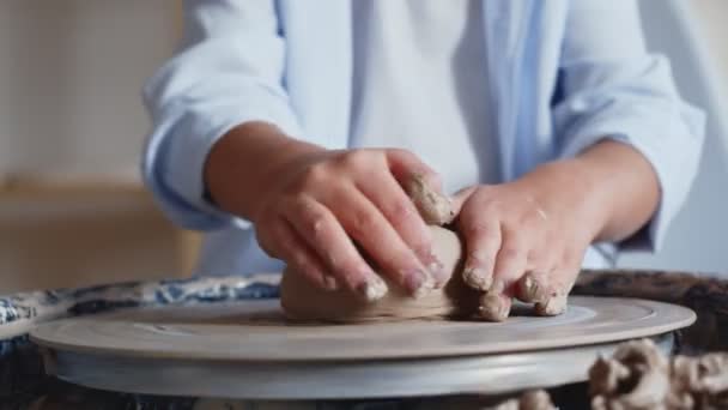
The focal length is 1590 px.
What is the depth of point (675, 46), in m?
1.210
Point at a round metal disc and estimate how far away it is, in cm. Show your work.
Pixel: (343, 349)
Edge pixels: (50, 359), (692, 320)
Span in pixels = sqrt((692 - 50)^2 + (359 - 320)^2) = 643 px
Physical span: about 26.9 cm
Distance from the camera = focal length * physical span / span in pixels = 1590 * 26.9 / 643 = 66.5 cm
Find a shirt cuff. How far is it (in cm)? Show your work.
Pixel: (193, 150)
Edge pixels: (159, 205), (261, 92)
Span in pixels = sqrt((261 - 159)^2 + (205 - 92)^2) = 152 px
Physical span: about 9.3 cm
Distance from the camera = focal length * physical span / span in pixels = 1590 * 9.3 / 152 = 97.3 cm
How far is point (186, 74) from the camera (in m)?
0.995
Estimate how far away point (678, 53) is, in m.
1.213
